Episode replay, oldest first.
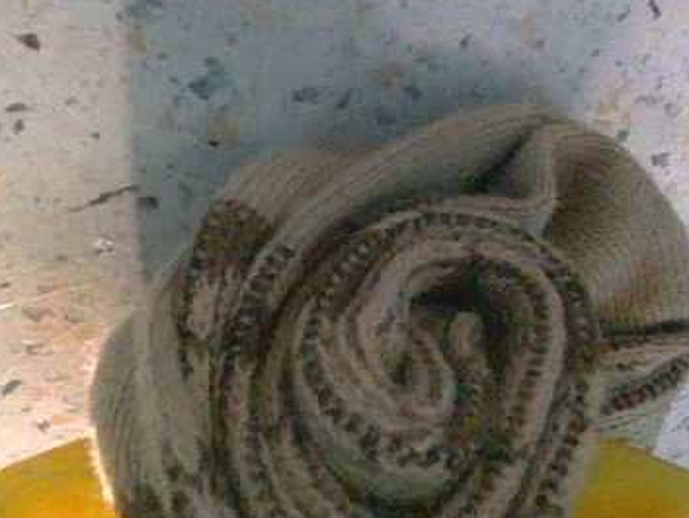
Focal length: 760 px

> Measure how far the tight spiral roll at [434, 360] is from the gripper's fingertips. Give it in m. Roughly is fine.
~0.03 m
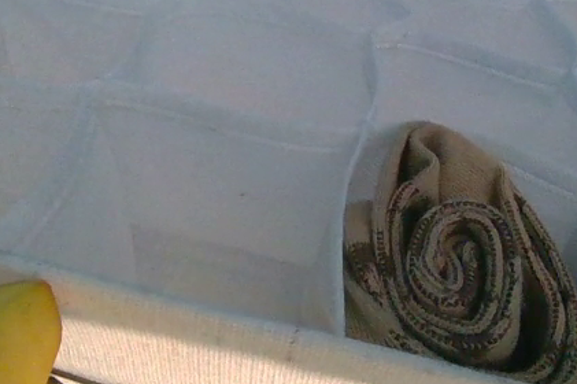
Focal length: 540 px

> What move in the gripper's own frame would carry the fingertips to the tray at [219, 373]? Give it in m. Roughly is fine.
0.02 m to the left, 0.02 m down, 0.00 m back
